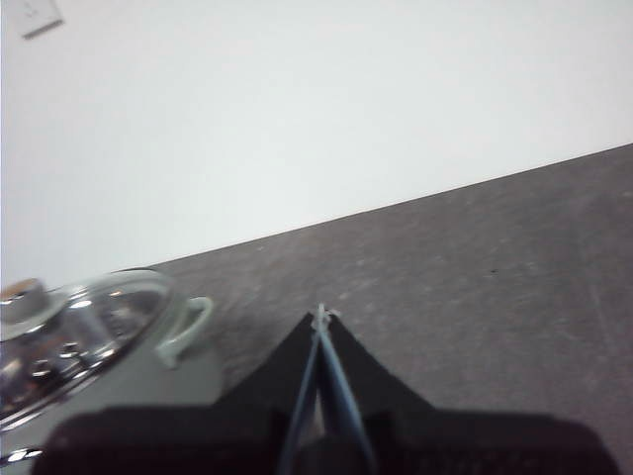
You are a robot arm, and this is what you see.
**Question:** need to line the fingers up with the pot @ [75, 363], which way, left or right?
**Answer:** left

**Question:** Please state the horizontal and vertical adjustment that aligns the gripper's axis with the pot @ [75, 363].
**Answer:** 0.261 m to the left, 0.222 m down

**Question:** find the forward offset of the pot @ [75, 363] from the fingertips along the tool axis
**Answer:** 0.286 m

